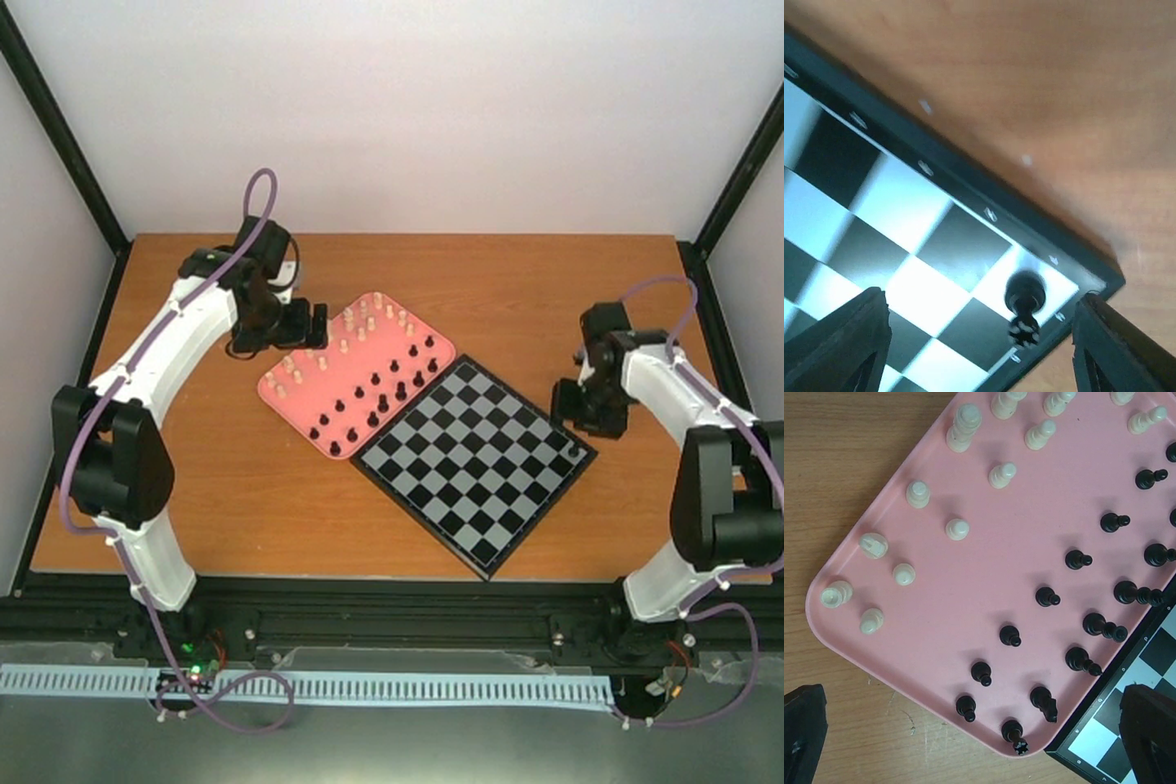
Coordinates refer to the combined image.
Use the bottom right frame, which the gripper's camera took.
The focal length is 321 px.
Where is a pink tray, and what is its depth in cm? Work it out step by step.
Location: (991, 580)
Endpoints: (912, 452), (1137, 626)
Size in pixels = sqrt((1137 - 912)**2 + (626 - 452)**2) = 284 px
Actual size ~ 22.0 cm
Distance from the camera = focal length * actual size / size in pixels = 321 * 22.0 / 284 = 24.9 cm
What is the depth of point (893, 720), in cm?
24.5
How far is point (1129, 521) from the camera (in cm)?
24.7
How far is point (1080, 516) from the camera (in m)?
0.253
